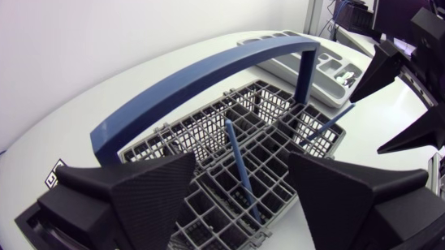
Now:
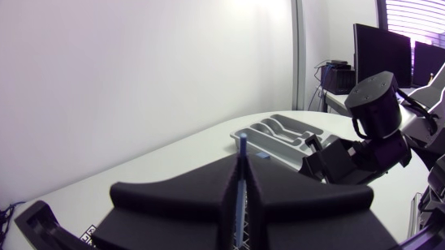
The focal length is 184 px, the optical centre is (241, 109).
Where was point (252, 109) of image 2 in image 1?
[258, 26]
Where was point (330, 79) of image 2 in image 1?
[345, 14]
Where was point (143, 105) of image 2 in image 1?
[136, 9]
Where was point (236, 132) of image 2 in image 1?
[244, 41]
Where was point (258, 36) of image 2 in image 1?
out of view
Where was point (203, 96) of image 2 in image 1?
[207, 2]
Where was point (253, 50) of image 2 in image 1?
out of view
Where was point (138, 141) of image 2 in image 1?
[127, 51]
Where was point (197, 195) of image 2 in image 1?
on the gripper
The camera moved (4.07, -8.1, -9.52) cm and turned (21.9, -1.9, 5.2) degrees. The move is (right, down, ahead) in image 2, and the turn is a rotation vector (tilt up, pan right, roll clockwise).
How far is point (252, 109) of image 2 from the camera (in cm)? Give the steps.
In image 1: (258, 26)
Lens distortion: too large to triangulate
Depth: about 110.8 cm
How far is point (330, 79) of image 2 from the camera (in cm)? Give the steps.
In image 1: (345, 14)
Lens distortion: too large to triangulate
Depth: about 130.3 cm
